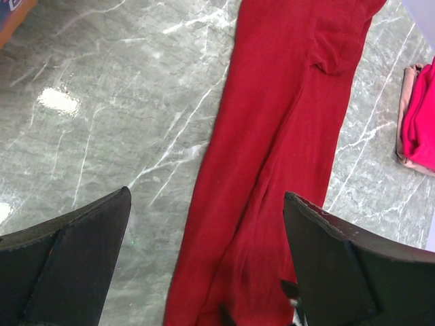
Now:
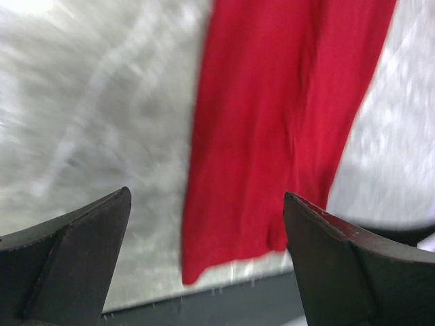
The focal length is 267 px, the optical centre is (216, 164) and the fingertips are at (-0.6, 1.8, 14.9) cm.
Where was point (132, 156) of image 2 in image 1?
[142, 236]
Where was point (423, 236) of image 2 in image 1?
out of view
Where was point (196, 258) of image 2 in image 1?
out of view
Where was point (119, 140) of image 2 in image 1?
[135, 223]
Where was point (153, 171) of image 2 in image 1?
[155, 251]
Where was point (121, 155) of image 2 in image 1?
[133, 234]
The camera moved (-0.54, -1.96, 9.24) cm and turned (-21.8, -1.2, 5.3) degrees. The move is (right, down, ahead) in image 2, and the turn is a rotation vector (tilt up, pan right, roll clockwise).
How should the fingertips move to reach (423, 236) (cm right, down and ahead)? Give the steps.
Match in image 1: out of view, so can't triangulate
Depth: about 26.9 cm
Right of the camera: about 21.2 cm
Down from the camera: about 7.3 cm
Offset = (right, down, depth) - fingertips = (21.2, 7.3, 26.9) - (-0.6, 1.8, 14.9) = (21.8, 5.5, 12.0) cm
If I closed now, would that point be between the fingertips? no
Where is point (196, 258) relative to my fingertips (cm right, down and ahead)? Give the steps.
Match in image 1: out of view, so can't triangulate
Depth: about 27.1 cm
Right of the camera = (x - centre x) * depth / focal length = (196 - 216) * 27.1 / 267 = -2.0 cm
Down from the camera = (y - centre y) * depth / focal length = (258 - 164) * 27.1 / 267 = 9.5 cm
Offset = (right, down, depth) - fingertips = (-2.0, 9.5, 27.1) - (-0.6, 1.8, 14.9) = (-1.4, 7.7, 12.2) cm
If I closed now, would that point be between the fingertips? no
